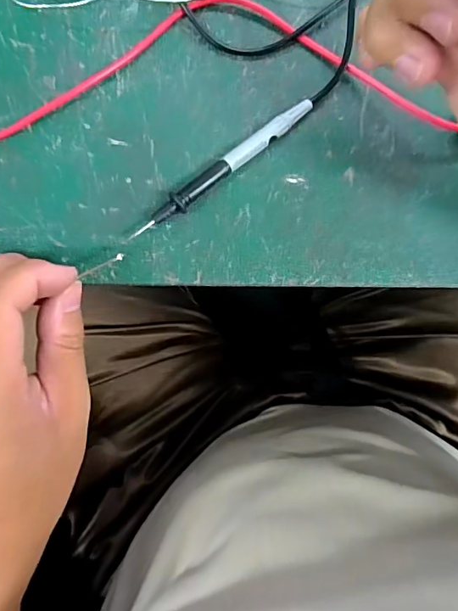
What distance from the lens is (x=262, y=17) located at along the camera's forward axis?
23.9cm

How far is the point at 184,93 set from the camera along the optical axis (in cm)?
23.9

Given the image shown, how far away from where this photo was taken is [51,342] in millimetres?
217

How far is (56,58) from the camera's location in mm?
228

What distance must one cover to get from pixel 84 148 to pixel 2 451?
142 mm

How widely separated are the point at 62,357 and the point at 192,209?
9.5 cm

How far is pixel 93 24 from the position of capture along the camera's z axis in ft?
0.750

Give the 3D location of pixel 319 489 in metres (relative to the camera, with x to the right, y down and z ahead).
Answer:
(0.056, 0.113, 0.333)

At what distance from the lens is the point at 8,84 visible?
22.6cm

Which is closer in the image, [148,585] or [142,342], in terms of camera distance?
[148,585]

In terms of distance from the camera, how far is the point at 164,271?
0.244 meters

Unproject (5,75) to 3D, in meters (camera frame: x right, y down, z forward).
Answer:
(-0.114, -0.117, 0.225)

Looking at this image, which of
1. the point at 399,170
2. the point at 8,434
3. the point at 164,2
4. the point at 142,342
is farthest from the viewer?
the point at 142,342

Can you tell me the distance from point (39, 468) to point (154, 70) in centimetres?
19.4

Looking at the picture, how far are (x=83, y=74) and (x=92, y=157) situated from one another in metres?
0.044

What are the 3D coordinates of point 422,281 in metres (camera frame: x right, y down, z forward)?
(0.101, -0.015, 0.262)

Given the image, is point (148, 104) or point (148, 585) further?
point (148, 585)

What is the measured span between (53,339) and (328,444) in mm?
224

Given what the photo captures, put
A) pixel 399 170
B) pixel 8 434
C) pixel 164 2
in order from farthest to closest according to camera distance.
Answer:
pixel 399 170 > pixel 164 2 > pixel 8 434

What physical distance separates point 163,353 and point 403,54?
0.351 meters

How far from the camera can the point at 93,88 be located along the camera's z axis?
231mm

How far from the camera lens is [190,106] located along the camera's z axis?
0.241m
